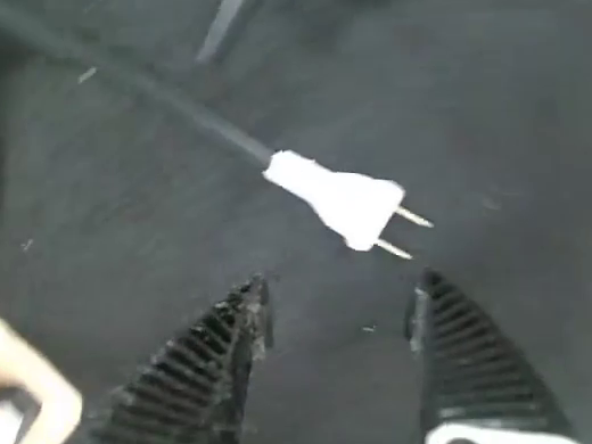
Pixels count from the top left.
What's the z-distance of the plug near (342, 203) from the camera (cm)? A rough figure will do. 16 centimetres.
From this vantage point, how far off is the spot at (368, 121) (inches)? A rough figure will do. Depth: 6 inches.
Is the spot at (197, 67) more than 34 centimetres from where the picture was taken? no
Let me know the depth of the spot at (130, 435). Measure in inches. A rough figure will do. Close to 3 inches.
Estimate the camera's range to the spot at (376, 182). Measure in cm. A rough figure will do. Looks like 17 centimetres.
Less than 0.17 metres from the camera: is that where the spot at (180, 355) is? yes
